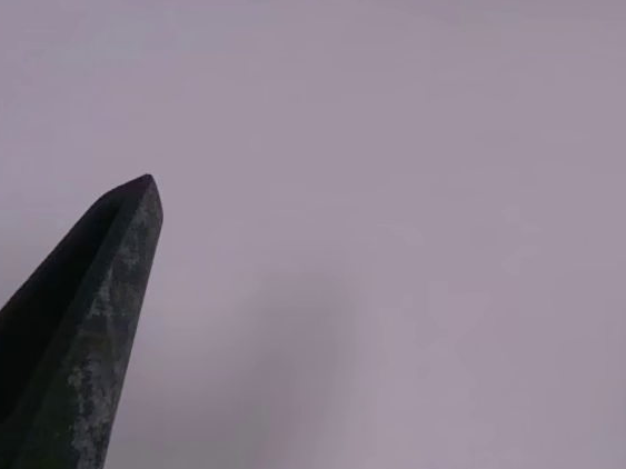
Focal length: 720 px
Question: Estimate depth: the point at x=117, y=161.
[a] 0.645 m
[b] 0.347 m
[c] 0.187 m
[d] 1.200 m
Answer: b

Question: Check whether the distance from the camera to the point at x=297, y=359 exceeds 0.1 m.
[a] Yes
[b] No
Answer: a

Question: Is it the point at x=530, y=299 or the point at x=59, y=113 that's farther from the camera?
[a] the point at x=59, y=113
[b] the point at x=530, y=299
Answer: a

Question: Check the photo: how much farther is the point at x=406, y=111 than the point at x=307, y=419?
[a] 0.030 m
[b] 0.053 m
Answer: b

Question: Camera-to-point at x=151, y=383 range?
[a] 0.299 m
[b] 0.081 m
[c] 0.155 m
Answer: a

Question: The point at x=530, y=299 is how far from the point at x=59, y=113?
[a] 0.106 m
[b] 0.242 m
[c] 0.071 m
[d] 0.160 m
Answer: b

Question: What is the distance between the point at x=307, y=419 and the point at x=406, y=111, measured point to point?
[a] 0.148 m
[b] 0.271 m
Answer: a

